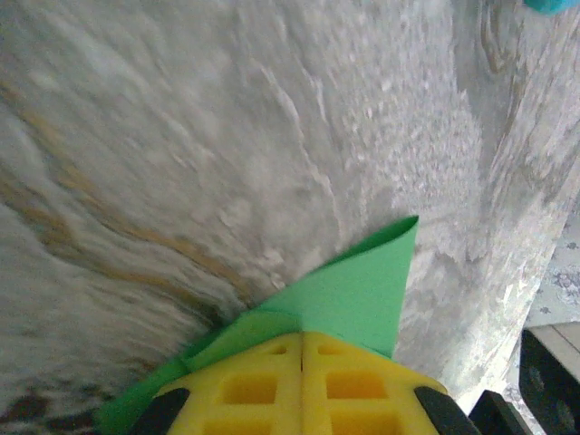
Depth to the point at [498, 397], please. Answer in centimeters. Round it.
19 centimeters, roughly.
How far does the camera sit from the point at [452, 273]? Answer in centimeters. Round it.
The point at [452, 273] sits about 17 centimeters away.
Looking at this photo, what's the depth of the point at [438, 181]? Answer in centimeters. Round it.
It's roughly 12 centimeters from the lens.
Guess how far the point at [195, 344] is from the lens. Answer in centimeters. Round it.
The point at [195, 344] sits about 7 centimeters away.
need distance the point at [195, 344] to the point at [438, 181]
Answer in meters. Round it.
Around 0.10 meters.
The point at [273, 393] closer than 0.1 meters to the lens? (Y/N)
Y
